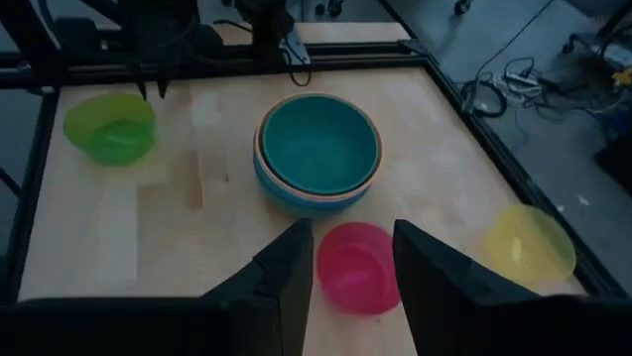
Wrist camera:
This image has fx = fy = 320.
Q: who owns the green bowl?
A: can't tell from the photo
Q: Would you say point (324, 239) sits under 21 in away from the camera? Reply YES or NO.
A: YES.
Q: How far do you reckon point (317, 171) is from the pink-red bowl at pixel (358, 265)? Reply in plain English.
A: A string stretched from point (317, 171) to the pink-red bowl at pixel (358, 265) would measure 5.6 in.
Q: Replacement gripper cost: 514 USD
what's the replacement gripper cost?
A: The replacement gripper costs 514 USD.
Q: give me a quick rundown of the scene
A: Several colorful bowls sit on a light wooden table with a dark frame around its edge. Two dark gripper fingers reach in from the bottom of the view. The lighting is dim, and some cables lie on the floor off to the right.
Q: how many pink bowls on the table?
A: one
